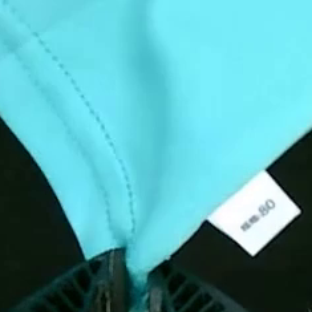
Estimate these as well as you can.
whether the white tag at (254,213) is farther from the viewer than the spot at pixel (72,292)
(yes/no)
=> yes
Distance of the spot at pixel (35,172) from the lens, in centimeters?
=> around 20.1 centimeters
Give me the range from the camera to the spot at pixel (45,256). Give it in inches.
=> around 8.6 inches
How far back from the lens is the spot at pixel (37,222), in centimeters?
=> around 21.2 centimeters
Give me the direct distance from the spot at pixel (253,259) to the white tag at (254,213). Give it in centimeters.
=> around 2.2 centimeters
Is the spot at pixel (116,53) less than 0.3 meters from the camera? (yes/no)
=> yes
